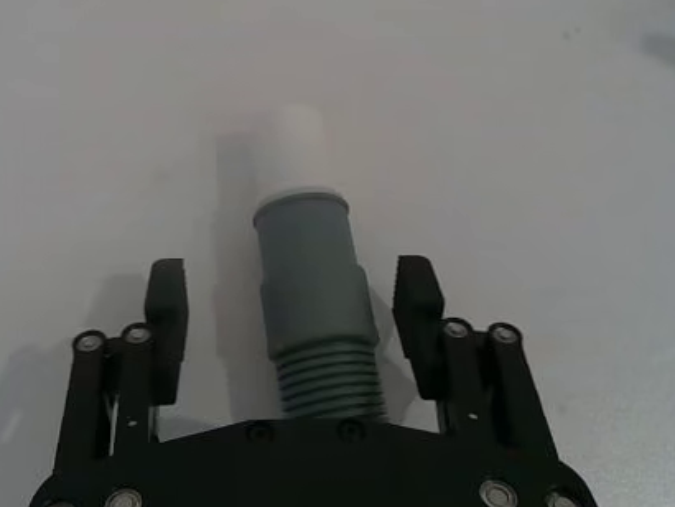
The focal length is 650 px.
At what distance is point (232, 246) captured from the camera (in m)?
0.19

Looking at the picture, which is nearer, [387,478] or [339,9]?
[387,478]

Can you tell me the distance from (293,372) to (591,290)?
0.09 m

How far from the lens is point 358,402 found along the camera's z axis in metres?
0.15

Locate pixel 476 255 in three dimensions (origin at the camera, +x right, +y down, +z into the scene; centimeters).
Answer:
(3.9, 0.0, 19.1)

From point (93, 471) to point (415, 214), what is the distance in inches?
4.50

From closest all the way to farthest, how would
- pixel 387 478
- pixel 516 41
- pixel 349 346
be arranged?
pixel 387 478
pixel 349 346
pixel 516 41

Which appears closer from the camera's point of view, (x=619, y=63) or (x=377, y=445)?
(x=377, y=445)

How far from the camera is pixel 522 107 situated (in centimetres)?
21.5

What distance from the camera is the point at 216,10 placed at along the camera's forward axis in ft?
0.68

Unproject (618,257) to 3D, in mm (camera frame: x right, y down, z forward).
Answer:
(82, 1, 201)

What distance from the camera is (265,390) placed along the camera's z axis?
0.17 metres

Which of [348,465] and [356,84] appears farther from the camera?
[356,84]

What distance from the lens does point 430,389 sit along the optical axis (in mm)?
154

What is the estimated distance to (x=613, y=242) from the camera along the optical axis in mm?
202

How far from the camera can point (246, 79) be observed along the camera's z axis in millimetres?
204

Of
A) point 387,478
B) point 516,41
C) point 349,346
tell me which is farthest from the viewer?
point 516,41

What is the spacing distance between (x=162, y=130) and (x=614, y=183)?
0.14 m

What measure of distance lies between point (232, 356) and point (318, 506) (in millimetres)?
72

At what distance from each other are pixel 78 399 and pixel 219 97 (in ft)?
0.36

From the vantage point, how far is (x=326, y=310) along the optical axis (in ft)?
0.52

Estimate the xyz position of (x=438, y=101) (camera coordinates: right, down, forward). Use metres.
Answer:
(0.032, -0.049, 0.209)

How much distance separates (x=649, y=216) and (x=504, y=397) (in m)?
0.10
